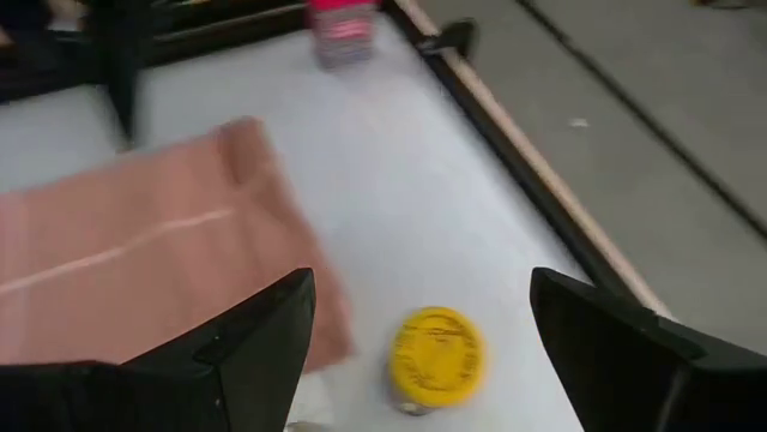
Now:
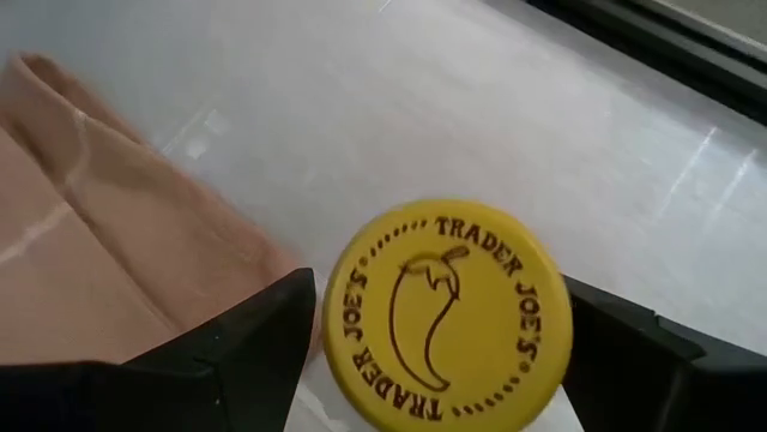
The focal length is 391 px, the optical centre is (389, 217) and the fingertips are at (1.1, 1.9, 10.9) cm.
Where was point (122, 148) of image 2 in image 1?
[282, 195]
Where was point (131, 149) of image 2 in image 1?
[286, 198]
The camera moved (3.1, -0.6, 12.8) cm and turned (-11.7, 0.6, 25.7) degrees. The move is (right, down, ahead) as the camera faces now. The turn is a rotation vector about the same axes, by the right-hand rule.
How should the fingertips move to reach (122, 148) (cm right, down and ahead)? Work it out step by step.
Same point in image 1: (282, 195)
Lens distortion: small
With the camera's turn undone = (282, 195) rotated by (11.7, -0.6, -25.7) degrees = (259, 167)
Disparity in x = 259 - 122 = 137 px
Pixels from centre = 259 - 389 = -130 px
Depth = (focal length * move right - pixels from centre * move ahead) / disparity = (391 * 3.1 - (-130) * 12.8) / 137 = (1212.1 - (-1664)) / 137 = 2876.1 / 137 = 21.0 cm
Right of the camera ≈ -14.5 cm
Down from the camera ≈ -3.8 cm
Offset = (right, down, depth) - fingertips = (-14.5, -3.8, 21.0) - (1.1, 1.9, 10.9) = (-15.6, -5.7, 10.1) cm
Between the fingers? no
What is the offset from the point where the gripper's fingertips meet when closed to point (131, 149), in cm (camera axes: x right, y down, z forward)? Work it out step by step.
Same point in image 1: (286, 198)
Lens distortion: small
With the camera's turn undone = (286, 198) rotated by (11.7, -0.6, -25.7) degrees = (264, 168)
Disparity in x = 264 - 131 = 133 px
Pixels from centre = 264 - 389 = -125 px
Depth = (focal length * move right - pixels from centre * move ahead) / disparity = (391 * 3.1 - (-125) * 12.8) / 133 = (1212.1 - (-1600)) / 133 = 2812.1 / 133 = 21.1 cm
Right of the camera ≈ -14.1 cm
Down from the camera ≈ -3.7 cm
Offset = (right, down, depth) - fingertips = (-14.1, -3.7, 21.1) - (1.1, 1.9, 10.9) = (-15.2, -5.6, 10.2) cm
Between the fingers? no
